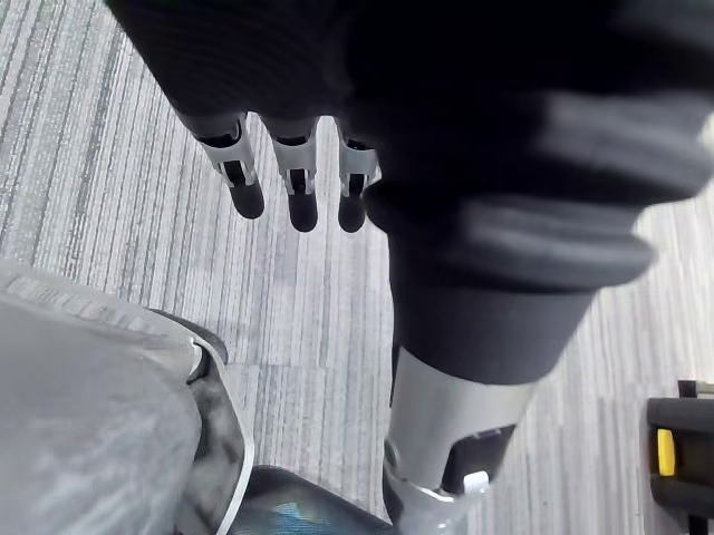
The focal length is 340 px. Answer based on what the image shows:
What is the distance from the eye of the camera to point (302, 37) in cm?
5.6

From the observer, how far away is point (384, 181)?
0.07m

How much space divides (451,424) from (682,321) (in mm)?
1620

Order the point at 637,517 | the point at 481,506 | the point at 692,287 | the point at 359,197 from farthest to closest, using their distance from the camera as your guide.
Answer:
the point at 692,287 > the point at 637,517 > the point at 481,506 > the point at 359,197

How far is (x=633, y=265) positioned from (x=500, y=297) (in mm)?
23

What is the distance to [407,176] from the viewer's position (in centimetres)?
6.1

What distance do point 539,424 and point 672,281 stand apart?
95.6cm

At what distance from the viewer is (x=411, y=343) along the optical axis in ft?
0.25

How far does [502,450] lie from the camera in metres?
0.08

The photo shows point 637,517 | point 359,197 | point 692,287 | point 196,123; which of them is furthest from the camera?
point 692,287

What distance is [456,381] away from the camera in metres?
0.07

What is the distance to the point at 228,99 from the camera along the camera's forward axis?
7.9 cm

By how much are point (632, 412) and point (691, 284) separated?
79.3 centimetres

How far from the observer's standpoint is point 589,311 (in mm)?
849

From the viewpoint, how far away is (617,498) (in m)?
0.82

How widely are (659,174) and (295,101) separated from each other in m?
0.07

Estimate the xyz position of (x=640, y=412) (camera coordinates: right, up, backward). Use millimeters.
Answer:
(783, -378, -941)

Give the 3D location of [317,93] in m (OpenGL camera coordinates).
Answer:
(-0.009, 0.038, -0.069)

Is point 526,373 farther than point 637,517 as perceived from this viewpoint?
No

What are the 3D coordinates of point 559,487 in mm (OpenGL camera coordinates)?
(416, -443, -711)

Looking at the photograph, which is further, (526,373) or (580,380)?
(580,380)

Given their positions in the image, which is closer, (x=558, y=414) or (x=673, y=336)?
(x=558, y=414)

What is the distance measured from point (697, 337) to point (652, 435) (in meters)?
0.62
